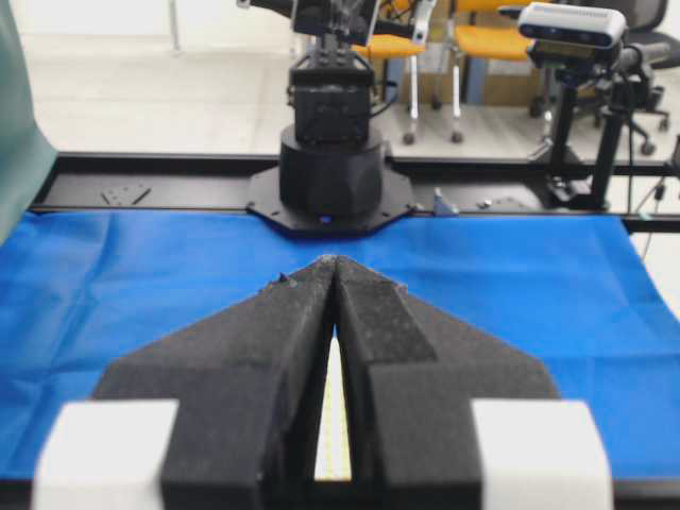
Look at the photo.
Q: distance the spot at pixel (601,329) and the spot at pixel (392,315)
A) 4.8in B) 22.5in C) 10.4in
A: B)
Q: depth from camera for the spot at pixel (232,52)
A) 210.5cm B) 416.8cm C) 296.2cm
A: B)
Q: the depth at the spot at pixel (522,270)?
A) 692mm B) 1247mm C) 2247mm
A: A)
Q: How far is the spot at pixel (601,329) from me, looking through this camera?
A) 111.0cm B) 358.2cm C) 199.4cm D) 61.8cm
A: D)
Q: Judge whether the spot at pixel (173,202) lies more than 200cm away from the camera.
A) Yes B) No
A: B)
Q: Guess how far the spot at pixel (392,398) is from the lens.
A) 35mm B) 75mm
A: B)
